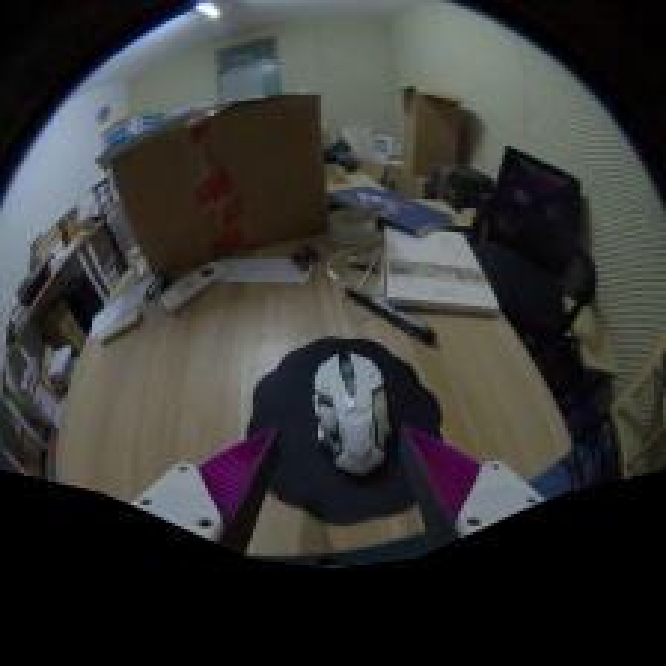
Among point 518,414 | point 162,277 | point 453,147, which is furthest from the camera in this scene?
point 453,147

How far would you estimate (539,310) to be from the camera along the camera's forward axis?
706mm

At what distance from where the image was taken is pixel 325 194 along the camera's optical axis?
1.527ft

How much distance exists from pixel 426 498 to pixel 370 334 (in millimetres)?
245

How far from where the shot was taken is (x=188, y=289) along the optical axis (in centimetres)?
40.4

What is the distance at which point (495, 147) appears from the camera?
1164 millimetres

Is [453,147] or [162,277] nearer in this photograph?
[162,277]

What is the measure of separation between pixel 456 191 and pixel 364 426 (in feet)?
5.597

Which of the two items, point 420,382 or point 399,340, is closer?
point 420,382

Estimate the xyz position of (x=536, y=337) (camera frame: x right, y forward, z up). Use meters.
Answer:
(0.694, 0.685, -0.018)

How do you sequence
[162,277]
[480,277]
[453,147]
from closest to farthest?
[480,277], [162,277], [453,147]

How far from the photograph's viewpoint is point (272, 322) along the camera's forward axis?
0.352m

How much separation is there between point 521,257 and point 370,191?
82.8 cm

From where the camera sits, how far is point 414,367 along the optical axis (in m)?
0.286

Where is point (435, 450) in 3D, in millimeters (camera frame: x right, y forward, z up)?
(53, 117, -61)

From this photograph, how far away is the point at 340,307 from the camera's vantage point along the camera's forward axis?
363mm

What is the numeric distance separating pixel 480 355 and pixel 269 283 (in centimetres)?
33.4

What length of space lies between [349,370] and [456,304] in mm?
194

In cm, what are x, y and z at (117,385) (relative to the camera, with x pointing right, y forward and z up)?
(-33.8, 29.0, -8.2)

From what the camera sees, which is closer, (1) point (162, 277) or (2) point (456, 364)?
(2) point (456, 364)

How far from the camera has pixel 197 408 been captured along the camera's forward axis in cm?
26.5

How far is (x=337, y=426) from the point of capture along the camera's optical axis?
206 mm

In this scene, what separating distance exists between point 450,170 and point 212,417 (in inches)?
69.94
